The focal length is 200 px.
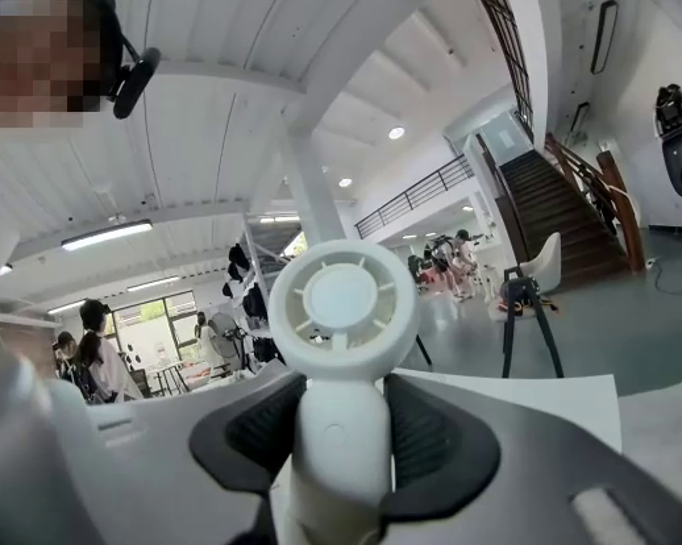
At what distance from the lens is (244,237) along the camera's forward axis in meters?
1.58

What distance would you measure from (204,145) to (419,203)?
636.4 centimetres

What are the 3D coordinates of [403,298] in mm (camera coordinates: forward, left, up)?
(87, -28, -12)

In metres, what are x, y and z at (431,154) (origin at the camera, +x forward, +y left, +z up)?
(5.605, -2.928, 3.893)

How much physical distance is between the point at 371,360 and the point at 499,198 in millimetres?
2748

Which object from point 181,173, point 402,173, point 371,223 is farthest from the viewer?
point 371,223

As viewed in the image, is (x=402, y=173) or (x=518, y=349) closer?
(x=518, y=349)

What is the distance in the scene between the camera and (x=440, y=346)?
1893 mm

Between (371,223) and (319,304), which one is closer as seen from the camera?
(319,304)

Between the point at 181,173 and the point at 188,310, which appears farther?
the point at 188,310

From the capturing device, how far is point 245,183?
7.771 feet

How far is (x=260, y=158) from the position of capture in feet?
6.70

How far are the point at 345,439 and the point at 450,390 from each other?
0.04 metres

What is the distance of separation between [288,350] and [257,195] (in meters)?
2.74

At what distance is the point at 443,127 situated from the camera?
499.7 centimetres

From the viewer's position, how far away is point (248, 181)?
7.701 ft

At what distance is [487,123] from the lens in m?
4.22

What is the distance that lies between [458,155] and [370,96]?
10.910 feet

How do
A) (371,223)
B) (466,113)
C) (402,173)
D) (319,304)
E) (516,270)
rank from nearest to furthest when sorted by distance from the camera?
(319,304) → (516,270) → (466,113) → (402,173) → (371,223)

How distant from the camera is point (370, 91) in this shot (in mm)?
4275

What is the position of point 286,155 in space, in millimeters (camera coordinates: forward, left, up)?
(1584, 488, 1029)

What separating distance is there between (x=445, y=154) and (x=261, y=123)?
596.3cm

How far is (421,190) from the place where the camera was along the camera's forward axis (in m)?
6.12
